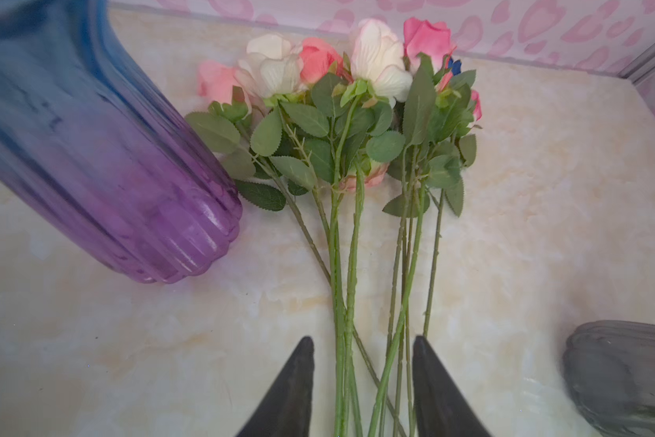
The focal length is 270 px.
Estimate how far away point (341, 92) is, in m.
0.27
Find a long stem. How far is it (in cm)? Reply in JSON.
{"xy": [423, 191], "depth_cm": 28.1}
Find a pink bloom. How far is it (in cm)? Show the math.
Position in the image: (425, 38)
Opposite edges: (404, 44), (452, 44)
Size in the image = 452 − 404 = 48 px
Actual size ≈ 4.9 cm
Distance = focal length × actual size ÷ size in the image = 270 × 4.9 ÷ 48 = 27.6 cm
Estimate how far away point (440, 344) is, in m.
0.26
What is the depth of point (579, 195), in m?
0.38
